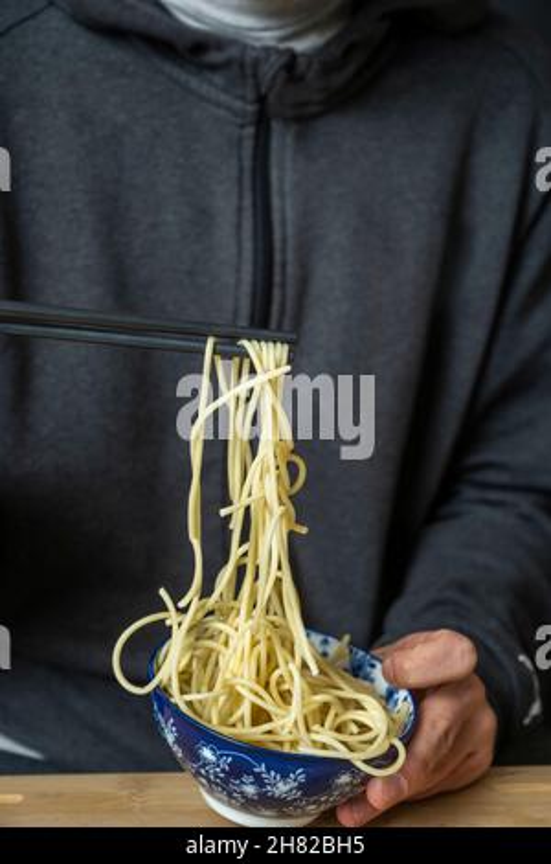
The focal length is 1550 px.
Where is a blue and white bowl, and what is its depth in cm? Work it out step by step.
Pixel: (276, 771)
Edge pixels: (184, 769), (412, 730)
Apparent size = √((412 − 184)² + (769 − 730)²) = 231 px
True size ≈ 10.3 cm
Depth = focal length × true size / apparent size = 1550 × 10.3 / 231 = 69.1 cm
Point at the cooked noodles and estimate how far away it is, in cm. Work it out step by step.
Pixel: (258, 594)
Edge pixels: (210, 341), (280, 749)
Apparent size = √((280 − 210)² + (749 − 341)²) = 414 px
True size ≈ 20.2 cm
Depth = focal length × true size / apparent size = 1550 × 20.2 / 414 = 75.6 cm
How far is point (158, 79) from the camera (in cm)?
92.5
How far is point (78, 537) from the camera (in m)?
0.938
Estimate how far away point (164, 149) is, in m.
0.928
